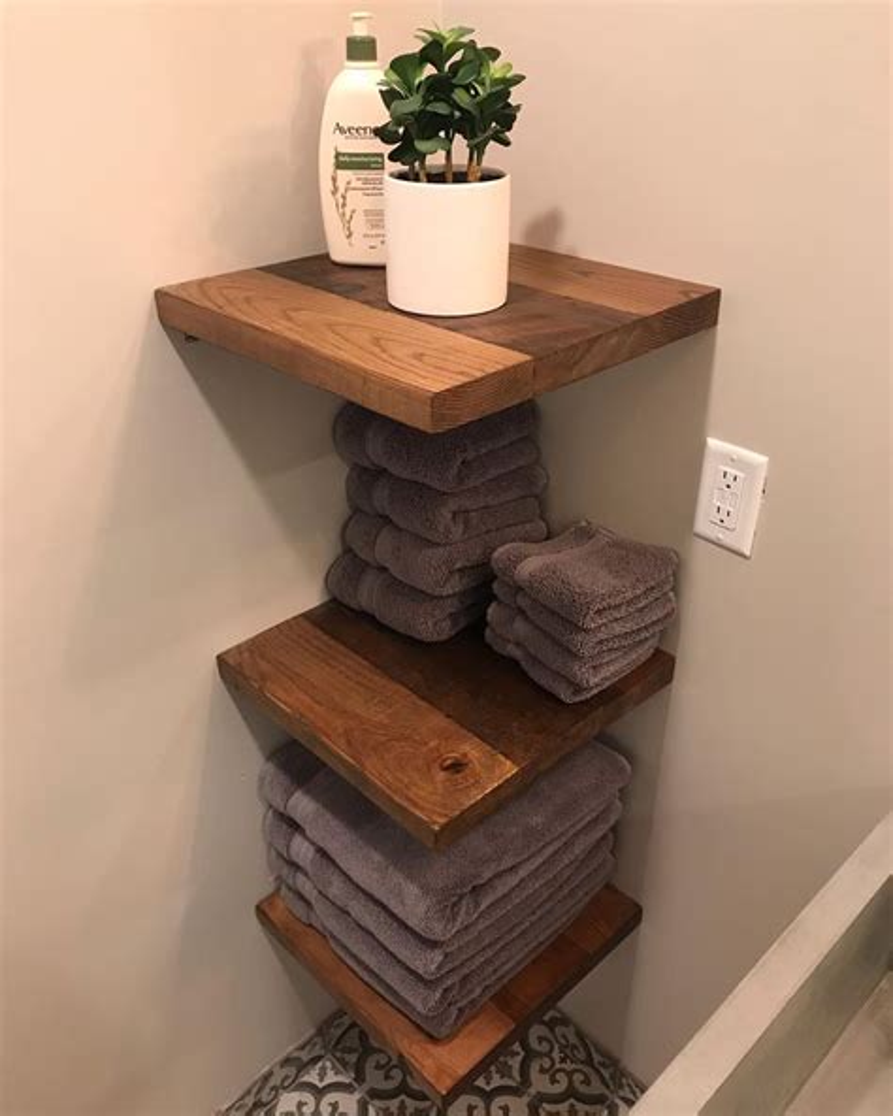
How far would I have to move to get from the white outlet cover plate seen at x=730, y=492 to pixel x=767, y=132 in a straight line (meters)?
0.318
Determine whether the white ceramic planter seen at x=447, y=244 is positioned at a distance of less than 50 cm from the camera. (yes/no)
no
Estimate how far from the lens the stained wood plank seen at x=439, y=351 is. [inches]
44.7
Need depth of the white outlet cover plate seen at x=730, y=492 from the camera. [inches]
52.1
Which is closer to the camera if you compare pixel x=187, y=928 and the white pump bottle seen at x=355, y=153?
white pump bottle seen at x=355, y=153
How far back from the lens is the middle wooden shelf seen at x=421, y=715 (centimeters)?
136.6
